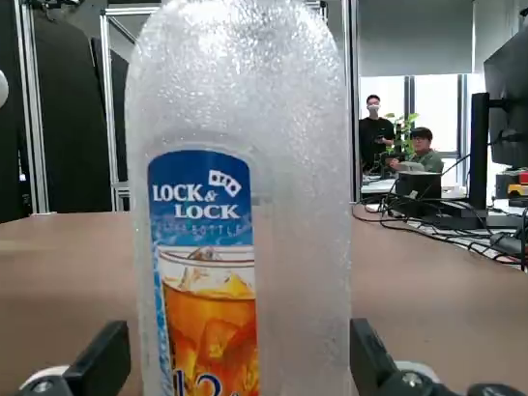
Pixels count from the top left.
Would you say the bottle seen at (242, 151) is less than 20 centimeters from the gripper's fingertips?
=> Yes
